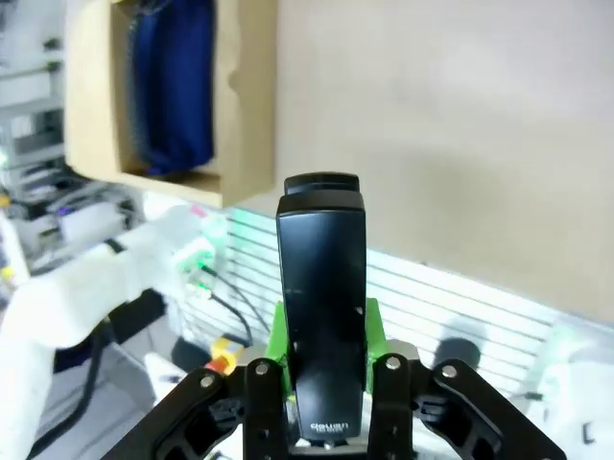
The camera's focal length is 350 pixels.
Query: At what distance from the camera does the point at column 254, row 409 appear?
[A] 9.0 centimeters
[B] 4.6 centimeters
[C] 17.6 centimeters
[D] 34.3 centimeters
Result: A
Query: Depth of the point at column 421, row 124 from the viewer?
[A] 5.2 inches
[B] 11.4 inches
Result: B
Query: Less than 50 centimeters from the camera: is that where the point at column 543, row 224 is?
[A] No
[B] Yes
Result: B
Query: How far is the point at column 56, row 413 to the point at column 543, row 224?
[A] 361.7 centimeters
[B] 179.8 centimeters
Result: A
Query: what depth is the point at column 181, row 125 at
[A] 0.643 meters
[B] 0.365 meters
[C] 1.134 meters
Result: B
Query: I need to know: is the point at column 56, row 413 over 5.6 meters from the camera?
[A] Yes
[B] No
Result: B
